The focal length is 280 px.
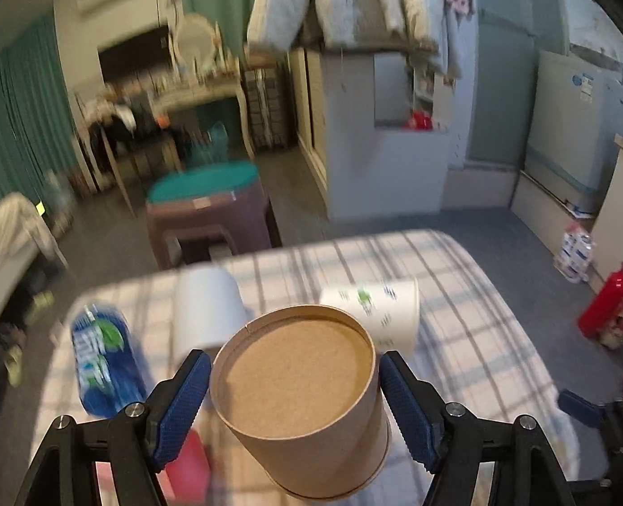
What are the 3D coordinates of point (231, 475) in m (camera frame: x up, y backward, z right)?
(-0.170, -0.155, -0.060)

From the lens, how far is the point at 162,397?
0.224 feet

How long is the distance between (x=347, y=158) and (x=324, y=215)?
1.173 feet

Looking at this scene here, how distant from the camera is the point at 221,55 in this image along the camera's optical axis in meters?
1.81

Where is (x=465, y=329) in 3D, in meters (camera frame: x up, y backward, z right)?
(-0.075, -0.249, 0.162)

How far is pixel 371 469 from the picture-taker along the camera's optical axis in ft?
0.36

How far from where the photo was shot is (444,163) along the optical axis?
1188mm

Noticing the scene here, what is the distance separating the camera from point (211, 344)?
17.8 centimetres

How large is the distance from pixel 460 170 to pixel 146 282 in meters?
1.45

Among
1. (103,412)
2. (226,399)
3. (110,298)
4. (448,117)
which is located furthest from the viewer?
(448,117)

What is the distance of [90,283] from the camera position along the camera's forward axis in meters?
1.09

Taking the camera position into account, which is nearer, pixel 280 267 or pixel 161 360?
pixel 161 360

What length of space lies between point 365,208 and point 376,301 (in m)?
1.14

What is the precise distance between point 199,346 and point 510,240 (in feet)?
5.00

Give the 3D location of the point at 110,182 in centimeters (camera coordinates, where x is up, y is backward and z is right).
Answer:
(71.5, -202.8, -185.1)

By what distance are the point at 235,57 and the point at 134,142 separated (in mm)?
1177

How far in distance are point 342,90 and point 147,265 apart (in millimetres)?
1161

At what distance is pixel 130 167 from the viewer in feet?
5.97

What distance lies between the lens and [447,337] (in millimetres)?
245

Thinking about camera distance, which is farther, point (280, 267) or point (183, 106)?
point (183, 106)

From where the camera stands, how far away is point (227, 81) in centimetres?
172.5

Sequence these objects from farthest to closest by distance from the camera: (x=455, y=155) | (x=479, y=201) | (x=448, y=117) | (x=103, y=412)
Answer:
(x=479, y=201) → (x=455, y=155) → (x=448, y=117) → (x=103, y=412)

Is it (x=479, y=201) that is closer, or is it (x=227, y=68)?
(x=479, y=201)
